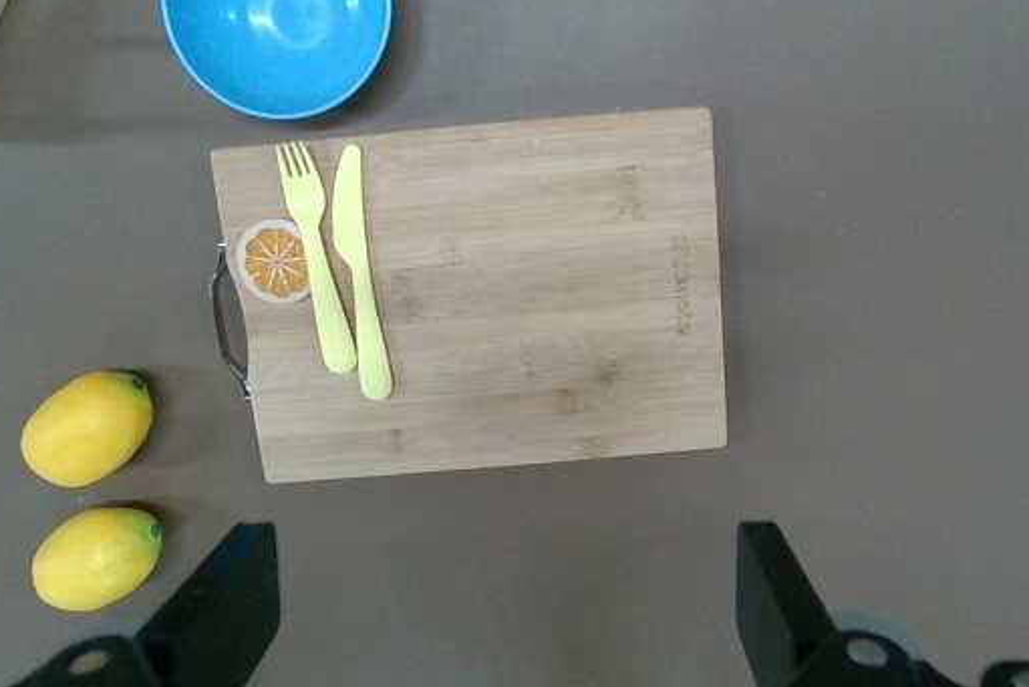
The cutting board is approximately 32.3 cm in width.
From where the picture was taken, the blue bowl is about 49.1 cm away.
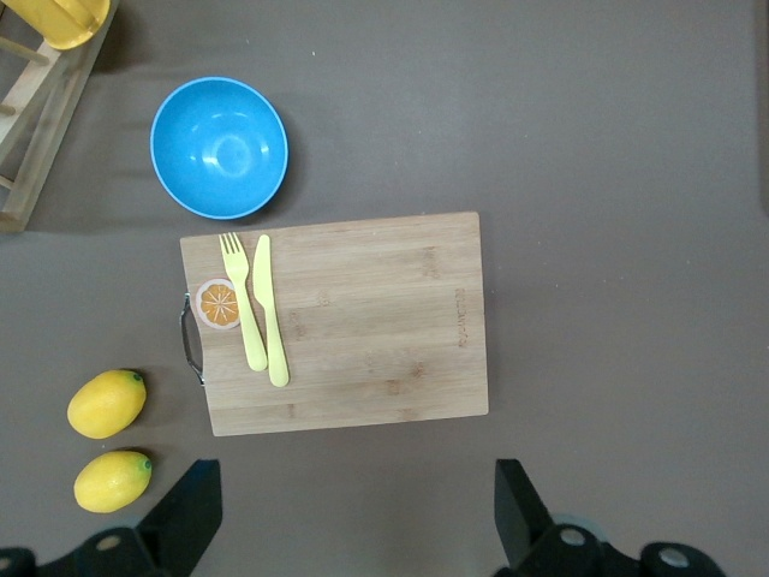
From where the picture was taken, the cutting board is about 52.8 cm away.
